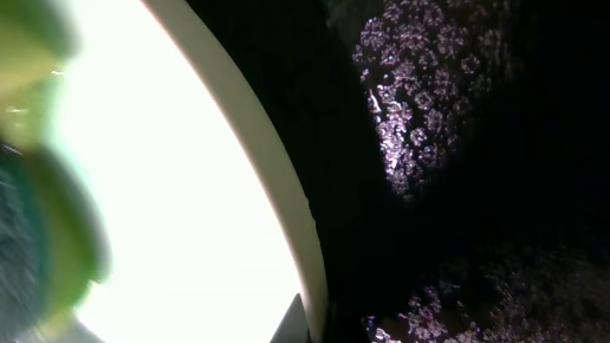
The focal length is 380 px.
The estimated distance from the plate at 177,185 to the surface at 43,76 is 5.2cm.
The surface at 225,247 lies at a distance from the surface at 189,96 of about 4.4cm.
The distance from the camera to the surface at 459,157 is 7.0cm.
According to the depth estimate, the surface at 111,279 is 14.5cm from the camera.
